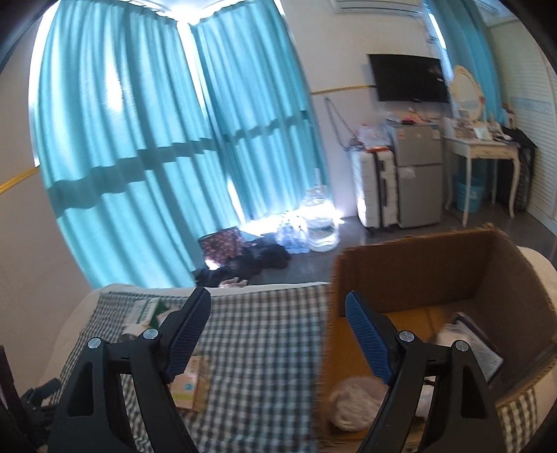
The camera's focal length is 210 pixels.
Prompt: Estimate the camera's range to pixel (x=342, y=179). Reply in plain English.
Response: The camera sees pixel (x=342, y=179) at a depth of 175.5 cm.

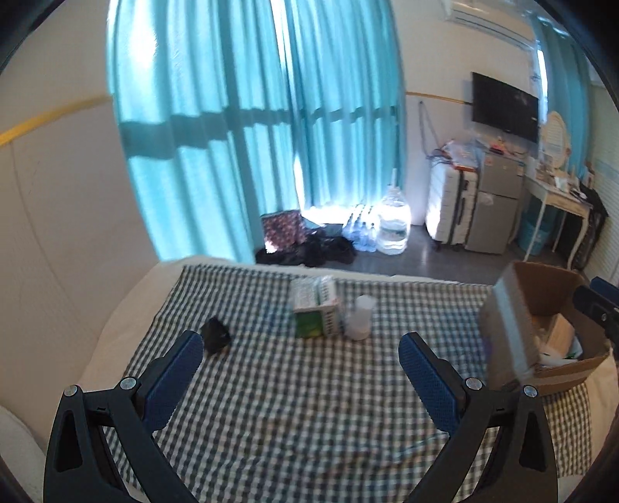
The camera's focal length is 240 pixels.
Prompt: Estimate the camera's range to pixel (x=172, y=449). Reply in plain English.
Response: The camera sees pixel (x=172, y=449) at a depth of 26.3 cm.

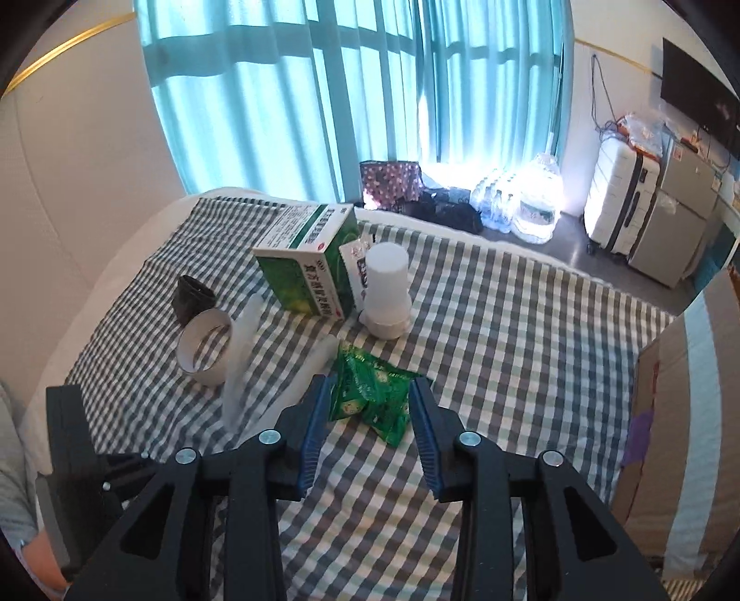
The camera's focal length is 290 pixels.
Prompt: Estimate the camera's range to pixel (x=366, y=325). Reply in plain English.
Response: The camera sees pixel (x=366, y=325) at a depth of 25.8 cm.

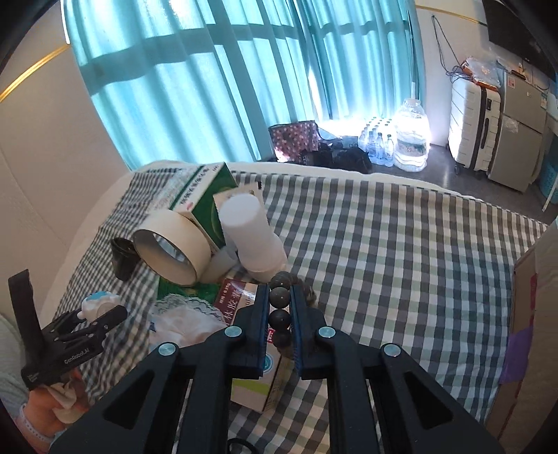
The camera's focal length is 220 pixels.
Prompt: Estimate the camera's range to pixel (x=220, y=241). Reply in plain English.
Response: The camera sees pixel (x=220, y=241) at a depth of 21.0 cm.

